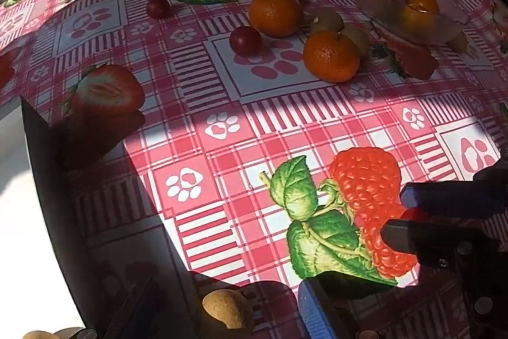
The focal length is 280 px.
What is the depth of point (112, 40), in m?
0.183
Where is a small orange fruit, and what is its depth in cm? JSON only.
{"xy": [332, 58], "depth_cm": 14.0}
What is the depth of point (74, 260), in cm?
11.1
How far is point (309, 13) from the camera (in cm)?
18.8
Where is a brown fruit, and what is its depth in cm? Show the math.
Position in the image: (226, 314)
Endpoints: (198, 321), (253, 321)
Size in pixels = 253 - 198 = 55 px
True size ~ 2.1 cm
Depth = focal length * true size / size in pixels = 280 * 2.1 / 55 = 10.7 cm
